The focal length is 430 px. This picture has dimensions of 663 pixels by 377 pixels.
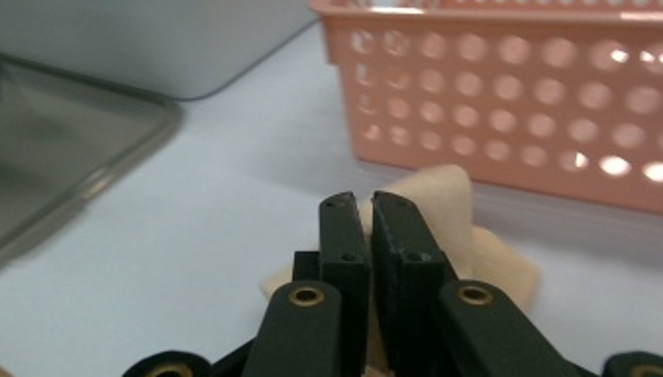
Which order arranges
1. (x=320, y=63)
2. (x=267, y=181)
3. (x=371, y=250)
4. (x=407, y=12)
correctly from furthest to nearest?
(x=320, y=63), (x=267, y=181), (x=407, y=12), (x=371, y=250)

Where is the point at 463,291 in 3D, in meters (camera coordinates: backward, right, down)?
(-0.072, 0.023, 0.018)

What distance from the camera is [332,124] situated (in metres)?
0.262

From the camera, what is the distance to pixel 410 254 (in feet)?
0.255

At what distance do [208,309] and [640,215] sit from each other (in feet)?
0.602

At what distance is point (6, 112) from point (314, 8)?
0.928 ft

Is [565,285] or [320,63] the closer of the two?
[565,285]

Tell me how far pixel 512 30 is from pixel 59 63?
361mm

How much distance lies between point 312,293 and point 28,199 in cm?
23.6

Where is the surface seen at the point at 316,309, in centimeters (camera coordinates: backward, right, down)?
(-6.7, -0.2, 1.9)

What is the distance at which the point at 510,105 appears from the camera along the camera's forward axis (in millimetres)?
171

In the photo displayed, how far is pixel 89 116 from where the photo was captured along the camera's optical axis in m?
0.302

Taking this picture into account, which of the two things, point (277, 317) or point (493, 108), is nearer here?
point (277, 317)

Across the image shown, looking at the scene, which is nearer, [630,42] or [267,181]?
[630,42]

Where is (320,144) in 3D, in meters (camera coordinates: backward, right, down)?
(-0.247, -0.006, -0.025)

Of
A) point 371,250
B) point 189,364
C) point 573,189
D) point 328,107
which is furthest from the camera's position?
point 328,107

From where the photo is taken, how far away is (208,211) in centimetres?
21.6

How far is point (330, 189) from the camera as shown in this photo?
0.709 ft

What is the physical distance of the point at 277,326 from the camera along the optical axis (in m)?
0.063

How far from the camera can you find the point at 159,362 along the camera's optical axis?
2.24 inches

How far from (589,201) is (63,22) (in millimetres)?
355

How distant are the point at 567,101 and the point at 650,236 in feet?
0.216

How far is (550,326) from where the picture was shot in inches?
5.75
